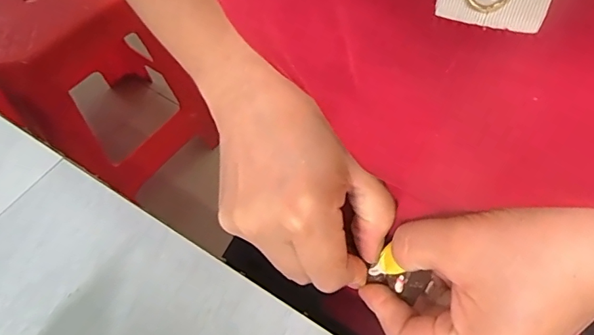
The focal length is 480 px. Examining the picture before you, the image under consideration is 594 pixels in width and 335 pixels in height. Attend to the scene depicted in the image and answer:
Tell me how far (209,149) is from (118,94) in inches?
14.07

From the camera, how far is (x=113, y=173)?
1.03 metres

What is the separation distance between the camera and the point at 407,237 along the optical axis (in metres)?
0.22

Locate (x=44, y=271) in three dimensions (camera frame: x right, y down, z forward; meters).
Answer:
(-0.141, 0.058, 0.279)

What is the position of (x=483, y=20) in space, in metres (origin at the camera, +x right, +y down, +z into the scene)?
(0.056, -0.044, 0.140)

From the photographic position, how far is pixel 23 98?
2.770 ft

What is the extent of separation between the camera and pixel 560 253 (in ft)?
0.57

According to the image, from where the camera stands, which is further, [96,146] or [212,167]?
[212,167]

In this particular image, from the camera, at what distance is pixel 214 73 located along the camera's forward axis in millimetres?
235

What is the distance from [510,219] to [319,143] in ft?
0.28

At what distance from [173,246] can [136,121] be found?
1.24 m

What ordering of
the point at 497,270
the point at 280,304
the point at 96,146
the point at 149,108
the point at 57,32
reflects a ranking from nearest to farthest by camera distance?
the point at 497,270 → the point at 280,304 → the point at 57,32 → the point at 96,146 → the point at 149,108

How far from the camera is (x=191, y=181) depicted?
1.23 m

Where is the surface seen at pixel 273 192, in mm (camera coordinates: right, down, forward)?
(-9, 10, 199)

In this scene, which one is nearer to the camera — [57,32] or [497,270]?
[497,270]

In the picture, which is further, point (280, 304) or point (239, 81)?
point (280, 304)

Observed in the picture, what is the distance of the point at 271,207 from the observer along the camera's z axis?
0.20 m

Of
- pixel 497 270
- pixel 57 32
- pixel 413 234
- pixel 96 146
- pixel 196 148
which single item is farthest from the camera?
pixel 196 148

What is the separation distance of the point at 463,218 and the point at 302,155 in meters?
0.07

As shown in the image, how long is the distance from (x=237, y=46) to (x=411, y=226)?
0.390 ft

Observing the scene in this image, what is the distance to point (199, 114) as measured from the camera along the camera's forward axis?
116.6cm

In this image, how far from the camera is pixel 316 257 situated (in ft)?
0.68

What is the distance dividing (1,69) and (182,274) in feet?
2.39
